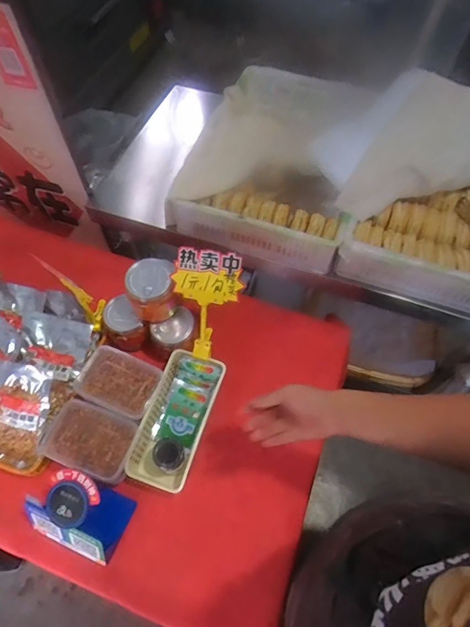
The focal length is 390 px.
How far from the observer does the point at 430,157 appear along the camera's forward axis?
31.46 inches

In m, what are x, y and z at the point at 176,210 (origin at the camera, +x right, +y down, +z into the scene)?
(-0.143, -0.252, 0.957)

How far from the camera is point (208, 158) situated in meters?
1.033

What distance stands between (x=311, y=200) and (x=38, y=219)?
869 millimetres

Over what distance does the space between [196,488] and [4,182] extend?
1.030 m

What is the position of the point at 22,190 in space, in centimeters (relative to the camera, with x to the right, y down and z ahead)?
(-63.2, -36.8, 117.0)

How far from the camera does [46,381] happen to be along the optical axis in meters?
0.779

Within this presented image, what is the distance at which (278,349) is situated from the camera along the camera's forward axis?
3.318 feet

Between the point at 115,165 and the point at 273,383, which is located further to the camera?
the point at 115,165

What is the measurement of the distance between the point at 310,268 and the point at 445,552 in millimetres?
670

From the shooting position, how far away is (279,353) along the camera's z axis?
1013mm

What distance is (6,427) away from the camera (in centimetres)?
79.4

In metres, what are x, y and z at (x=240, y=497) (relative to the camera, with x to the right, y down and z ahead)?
(0.011, 0.374, 0.800)

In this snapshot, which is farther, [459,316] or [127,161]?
[127,161]

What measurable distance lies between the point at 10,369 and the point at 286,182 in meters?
0.800

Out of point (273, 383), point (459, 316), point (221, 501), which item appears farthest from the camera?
point (273, 383)

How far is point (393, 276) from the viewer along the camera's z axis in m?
0.885

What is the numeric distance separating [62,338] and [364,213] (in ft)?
2.778

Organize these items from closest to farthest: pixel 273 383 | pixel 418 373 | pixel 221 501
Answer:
1. pixel 221 501
2. pixel 273 383
3. pixel 418 373

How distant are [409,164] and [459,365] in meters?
0.634

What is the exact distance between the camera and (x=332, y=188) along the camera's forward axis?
1.001 metres

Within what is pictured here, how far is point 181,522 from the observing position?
30.46 inches

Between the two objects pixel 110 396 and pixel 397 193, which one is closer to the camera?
pixel 110 396
